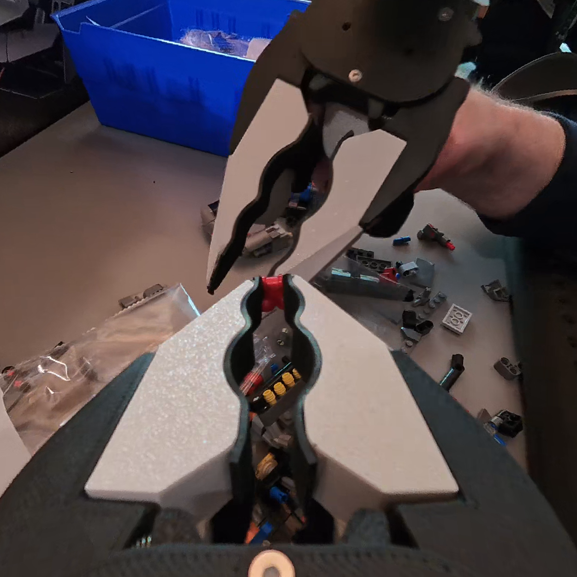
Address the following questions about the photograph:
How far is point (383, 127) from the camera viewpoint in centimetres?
17.1

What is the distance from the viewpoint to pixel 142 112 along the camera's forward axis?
1.349ft

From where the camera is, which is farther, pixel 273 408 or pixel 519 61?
pixel 519 61

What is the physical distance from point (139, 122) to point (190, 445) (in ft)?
1.44

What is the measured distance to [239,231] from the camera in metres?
0.18

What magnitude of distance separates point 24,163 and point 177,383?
1.343 feet

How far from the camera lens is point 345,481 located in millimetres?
63

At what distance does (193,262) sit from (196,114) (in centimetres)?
17.6

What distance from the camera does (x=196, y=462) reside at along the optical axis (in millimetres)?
64

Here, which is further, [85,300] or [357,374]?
[85,300]

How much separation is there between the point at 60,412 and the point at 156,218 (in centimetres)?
20.4

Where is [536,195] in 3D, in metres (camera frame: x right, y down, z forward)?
(0.180, -0.066, 0.286)

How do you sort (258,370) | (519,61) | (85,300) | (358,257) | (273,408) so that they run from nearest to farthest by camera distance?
(273,408) < (258,370) < (85,300) < (358,257) < (519,61)

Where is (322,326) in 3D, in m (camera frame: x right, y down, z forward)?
(0.009, 0.011, 0.104)

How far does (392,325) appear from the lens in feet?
0.94

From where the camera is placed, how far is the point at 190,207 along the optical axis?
359mm

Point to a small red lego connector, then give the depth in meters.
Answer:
[270,294], 0.141 meters

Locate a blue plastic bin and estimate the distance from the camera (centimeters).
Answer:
[167,68], 36.4 centimeters

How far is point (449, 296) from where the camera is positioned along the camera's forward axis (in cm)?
31.4
